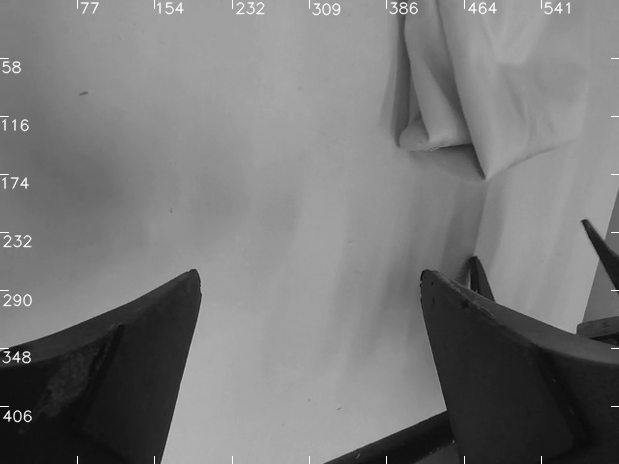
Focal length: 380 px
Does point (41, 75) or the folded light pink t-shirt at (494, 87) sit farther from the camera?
the folded light pink t-shirt at (494, 87)
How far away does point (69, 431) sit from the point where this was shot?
7.0 centimetres
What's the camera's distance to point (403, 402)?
32.8 centimetres
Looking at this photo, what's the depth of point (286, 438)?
24.4 centimetres
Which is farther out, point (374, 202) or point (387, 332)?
point (387, 332)
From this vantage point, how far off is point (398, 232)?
27.4 centimetres
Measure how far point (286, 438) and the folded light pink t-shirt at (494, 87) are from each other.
25.7 centimetres
